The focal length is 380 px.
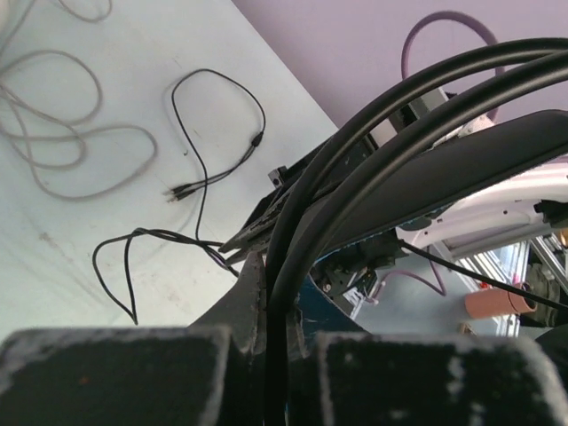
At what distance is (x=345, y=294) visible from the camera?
2.276 feet

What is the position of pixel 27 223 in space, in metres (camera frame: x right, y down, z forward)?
(-0.304, 0.012, 0.449)

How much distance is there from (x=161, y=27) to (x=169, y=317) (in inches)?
19.90

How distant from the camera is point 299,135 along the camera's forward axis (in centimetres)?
78.8

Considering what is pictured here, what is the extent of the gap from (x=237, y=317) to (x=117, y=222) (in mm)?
477

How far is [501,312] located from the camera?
0.86 meters

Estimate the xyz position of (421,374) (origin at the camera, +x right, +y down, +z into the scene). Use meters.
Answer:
(0.012, 0.014, 0.032)

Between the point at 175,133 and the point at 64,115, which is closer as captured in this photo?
the point at 64,115

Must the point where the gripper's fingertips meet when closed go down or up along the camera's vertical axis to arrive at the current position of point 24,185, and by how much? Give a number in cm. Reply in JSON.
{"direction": "up", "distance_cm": 5.1}

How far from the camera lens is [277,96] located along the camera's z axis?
0.79 meters

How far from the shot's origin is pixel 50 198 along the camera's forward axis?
18.63 inches

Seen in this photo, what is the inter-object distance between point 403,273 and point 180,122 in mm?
542

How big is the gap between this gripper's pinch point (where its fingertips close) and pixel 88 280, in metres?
0.40

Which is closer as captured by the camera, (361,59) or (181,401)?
(181,401)

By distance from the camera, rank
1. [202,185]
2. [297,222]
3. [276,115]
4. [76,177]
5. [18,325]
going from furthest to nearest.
[276,115] > [202,185] > [76,177] > [18,325] > [297,222]

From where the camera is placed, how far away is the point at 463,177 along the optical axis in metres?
0.11

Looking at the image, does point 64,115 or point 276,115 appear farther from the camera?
point 276,115

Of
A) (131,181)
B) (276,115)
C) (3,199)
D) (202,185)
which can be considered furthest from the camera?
(276,115)

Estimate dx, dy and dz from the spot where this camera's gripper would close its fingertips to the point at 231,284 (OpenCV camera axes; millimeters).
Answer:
(-77, 90, 426)

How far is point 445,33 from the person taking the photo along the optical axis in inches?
27.80

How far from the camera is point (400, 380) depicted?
32 millimetres

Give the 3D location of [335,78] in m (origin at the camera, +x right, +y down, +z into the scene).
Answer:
(0.118, -0.304, 0.862)

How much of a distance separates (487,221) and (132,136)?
0.53 metres

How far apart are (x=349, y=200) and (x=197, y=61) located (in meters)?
0.69

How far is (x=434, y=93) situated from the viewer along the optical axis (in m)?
0.23

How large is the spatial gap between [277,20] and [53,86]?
51.1 cm

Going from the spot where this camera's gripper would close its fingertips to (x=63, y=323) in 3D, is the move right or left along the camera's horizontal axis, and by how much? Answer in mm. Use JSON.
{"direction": "left", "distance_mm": 250}
